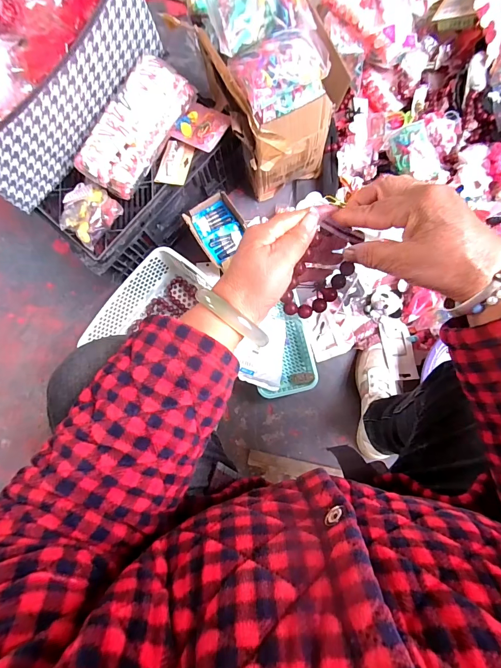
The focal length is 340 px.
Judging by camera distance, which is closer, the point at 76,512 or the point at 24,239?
the point at 76,512

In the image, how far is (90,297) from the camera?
80.8 cm

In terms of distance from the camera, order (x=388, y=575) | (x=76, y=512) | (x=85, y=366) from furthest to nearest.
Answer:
(x=85, y=366)
(x=76, y=512)
(x=388, y=575)

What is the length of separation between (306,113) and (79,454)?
23.64 inches

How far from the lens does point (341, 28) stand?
0.75 metres

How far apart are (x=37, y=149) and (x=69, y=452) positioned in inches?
20.77

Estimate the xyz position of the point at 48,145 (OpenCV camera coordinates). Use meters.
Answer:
(-0.330, -0.308, 0.552)

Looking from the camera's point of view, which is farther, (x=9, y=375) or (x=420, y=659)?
(x=9, y=375)

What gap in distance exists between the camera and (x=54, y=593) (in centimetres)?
18.6

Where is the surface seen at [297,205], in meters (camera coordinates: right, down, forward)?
(0.110, -0.301, 0.792)

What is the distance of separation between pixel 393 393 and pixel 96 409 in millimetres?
592

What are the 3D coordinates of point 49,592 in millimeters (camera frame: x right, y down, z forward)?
(-110, 141, 185)

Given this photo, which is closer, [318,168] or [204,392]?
[204,392]

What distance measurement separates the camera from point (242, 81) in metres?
0.53

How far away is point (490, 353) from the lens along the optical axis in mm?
232

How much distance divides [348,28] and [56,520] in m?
1.02

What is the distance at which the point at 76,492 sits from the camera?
0.759 ft

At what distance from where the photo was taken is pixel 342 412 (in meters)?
0.75

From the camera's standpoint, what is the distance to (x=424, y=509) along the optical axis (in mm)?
242

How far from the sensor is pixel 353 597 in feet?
0.53

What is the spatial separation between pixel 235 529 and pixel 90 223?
0.56 meters

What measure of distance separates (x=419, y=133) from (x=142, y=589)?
88.1 cm

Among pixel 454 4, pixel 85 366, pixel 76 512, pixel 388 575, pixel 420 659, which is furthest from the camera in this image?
pixel 454 4
